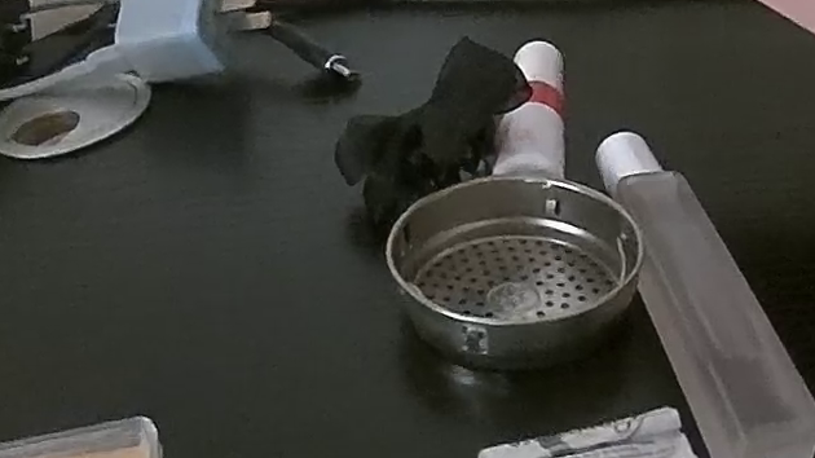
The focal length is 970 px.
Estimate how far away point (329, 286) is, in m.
0.221
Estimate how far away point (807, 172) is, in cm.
26.0
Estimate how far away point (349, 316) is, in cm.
21.3
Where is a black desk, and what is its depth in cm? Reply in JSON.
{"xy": [263, 289], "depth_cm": 22.2}
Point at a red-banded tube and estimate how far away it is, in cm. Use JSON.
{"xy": [541, 108], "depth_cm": 25.3}
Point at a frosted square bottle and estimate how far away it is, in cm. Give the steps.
Position in the image: (709, 315)
Edges: (656, 330), (751, 290)
Size in the image = √((751 − 656)² + (330 − 290)²) = 103 px
Actual size ≈ 2.1 cm
Distance from the camera = focal length × actual size ÷ size in the image = 970 × 2.1 ÷ 103 = 19.8 cm
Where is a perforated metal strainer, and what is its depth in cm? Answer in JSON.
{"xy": [515, 289], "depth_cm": 21.7}
